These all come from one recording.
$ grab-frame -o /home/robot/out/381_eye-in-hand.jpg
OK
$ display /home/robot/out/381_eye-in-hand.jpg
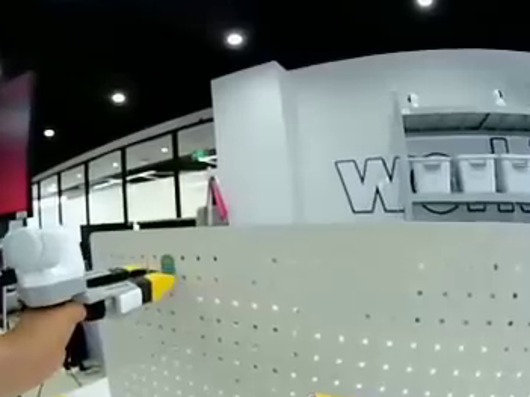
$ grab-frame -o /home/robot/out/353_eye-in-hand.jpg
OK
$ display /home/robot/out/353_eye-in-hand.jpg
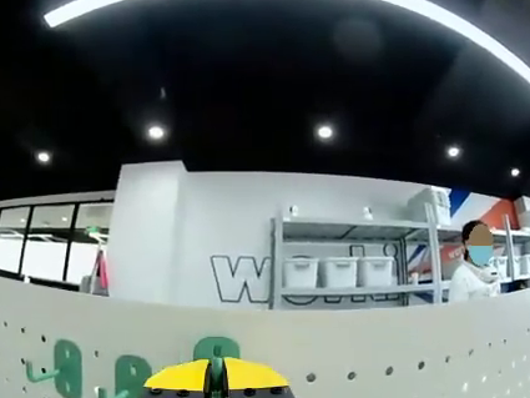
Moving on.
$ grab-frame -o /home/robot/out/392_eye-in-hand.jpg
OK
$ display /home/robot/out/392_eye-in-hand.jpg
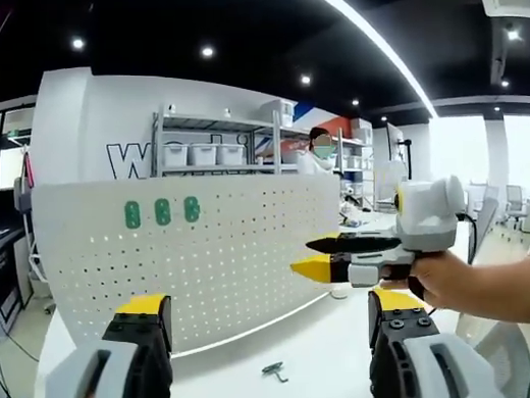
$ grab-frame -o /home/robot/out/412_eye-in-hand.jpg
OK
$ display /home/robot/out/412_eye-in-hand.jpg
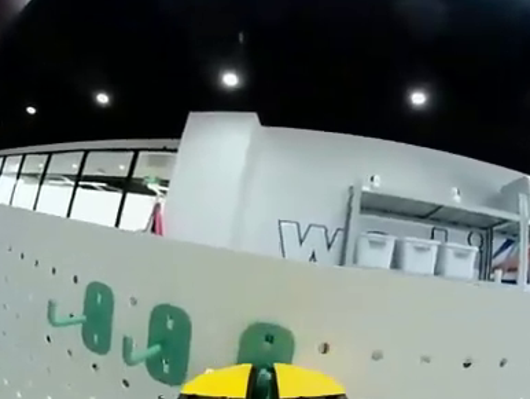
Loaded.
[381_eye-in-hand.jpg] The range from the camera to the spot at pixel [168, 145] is 4.2 meters.
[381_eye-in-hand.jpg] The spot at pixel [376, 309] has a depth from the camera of 0.3 meters.
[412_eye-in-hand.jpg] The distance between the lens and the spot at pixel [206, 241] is 2.4 meters.
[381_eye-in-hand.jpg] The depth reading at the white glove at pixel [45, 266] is 0.2 meters.
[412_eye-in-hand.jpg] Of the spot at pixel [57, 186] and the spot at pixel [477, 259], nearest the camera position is the spot at pixel [477, 259].
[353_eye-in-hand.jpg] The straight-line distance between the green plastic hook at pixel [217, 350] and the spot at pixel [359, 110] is 2.8 meters.
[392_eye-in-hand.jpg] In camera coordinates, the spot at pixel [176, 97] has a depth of 2.5 meters.
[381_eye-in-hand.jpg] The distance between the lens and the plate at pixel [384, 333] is 0.3 meters.
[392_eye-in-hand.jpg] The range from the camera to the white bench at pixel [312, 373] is 0.3 meters.
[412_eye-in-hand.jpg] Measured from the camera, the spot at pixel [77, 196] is 3.7 meters away.
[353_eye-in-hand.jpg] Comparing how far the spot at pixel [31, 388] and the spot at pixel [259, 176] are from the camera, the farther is the spot at pixel [259, 176].
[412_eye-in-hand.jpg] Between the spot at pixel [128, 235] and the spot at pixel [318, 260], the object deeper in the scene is the spot at pixel [318, 260].
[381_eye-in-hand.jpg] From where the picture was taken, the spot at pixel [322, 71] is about 2.8 meters away.
